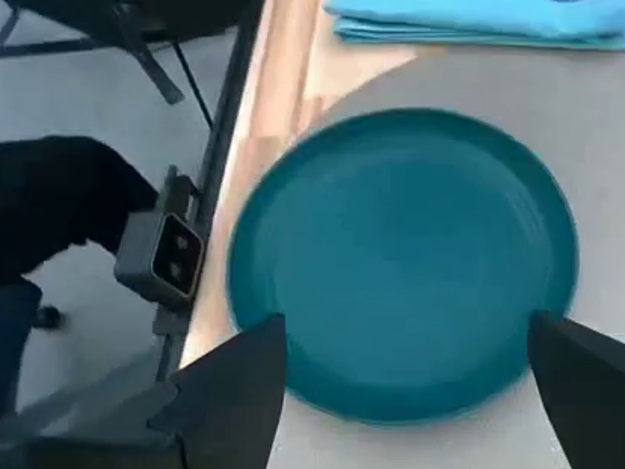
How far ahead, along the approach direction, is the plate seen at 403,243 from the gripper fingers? Around 188 mm to go.
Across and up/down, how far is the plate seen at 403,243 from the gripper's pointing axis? Move the gripper 15 mm to the right and 49 mm down.
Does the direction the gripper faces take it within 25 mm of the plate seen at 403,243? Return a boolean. False
